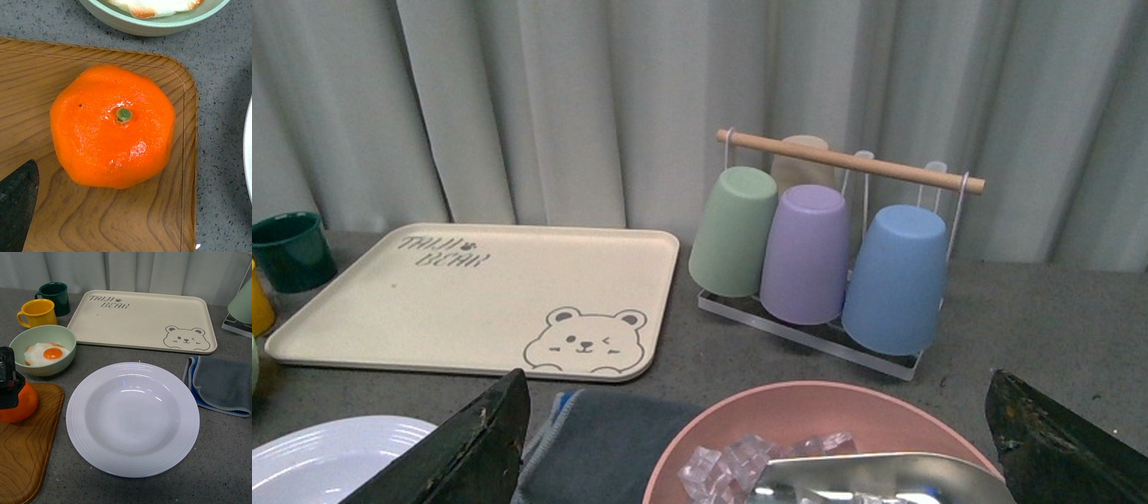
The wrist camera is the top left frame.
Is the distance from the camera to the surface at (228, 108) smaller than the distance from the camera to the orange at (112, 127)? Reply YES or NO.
NO
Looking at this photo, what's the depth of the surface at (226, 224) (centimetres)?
The camera is 21.0 cm from the surface at (226, 224).
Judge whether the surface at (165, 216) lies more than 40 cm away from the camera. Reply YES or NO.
NO
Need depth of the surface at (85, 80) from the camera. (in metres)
The camera is 0.149 m from the surface at (85, 80).
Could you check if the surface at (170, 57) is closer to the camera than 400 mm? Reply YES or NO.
YES
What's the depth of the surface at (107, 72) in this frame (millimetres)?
About 150 mm from the camera.
